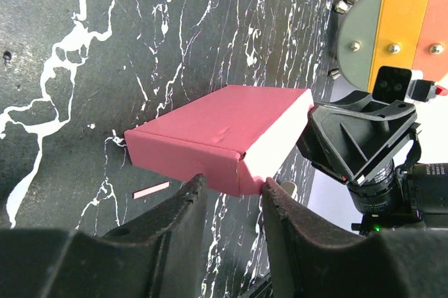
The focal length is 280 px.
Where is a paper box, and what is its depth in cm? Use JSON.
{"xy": [225, 137], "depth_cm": 15.5}
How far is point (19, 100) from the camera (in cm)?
11.8
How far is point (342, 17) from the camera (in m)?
0.664
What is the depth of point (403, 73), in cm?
30.2
